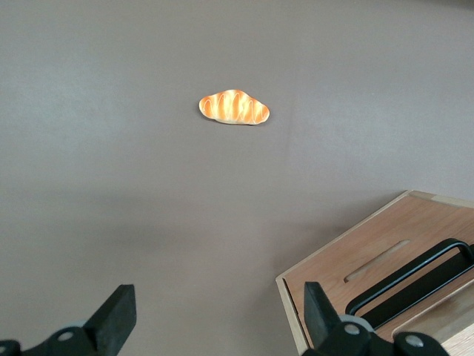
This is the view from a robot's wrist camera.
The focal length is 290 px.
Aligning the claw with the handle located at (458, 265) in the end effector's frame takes 260 mm right and 67 mm down.
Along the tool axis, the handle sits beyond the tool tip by 148 mm.
